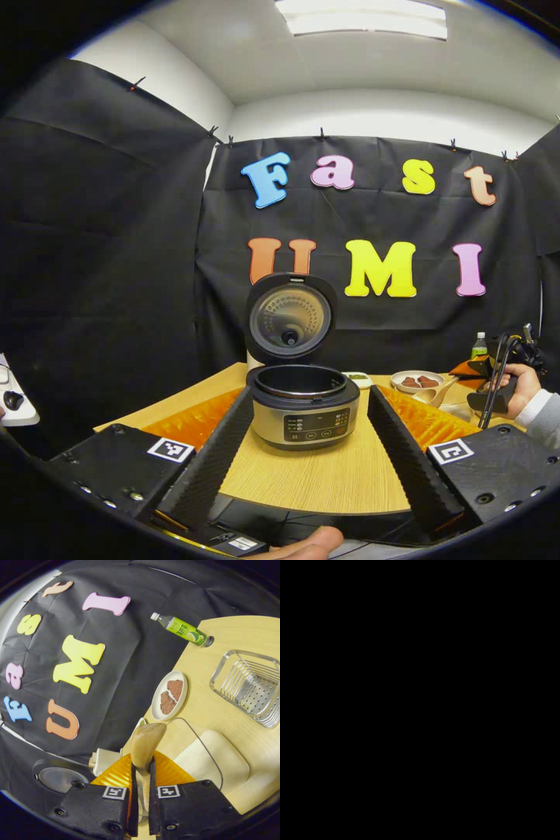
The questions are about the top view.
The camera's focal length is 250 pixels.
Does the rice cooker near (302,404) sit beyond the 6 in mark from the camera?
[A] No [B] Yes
B
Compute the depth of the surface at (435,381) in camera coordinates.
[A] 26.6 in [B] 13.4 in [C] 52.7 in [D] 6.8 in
A
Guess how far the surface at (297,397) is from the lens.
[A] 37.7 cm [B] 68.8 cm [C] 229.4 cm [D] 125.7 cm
A
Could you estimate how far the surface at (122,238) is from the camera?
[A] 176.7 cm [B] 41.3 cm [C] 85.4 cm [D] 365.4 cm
C
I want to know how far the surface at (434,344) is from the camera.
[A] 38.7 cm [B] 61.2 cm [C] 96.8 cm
C
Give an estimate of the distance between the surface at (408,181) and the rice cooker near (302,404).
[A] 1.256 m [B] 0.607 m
A
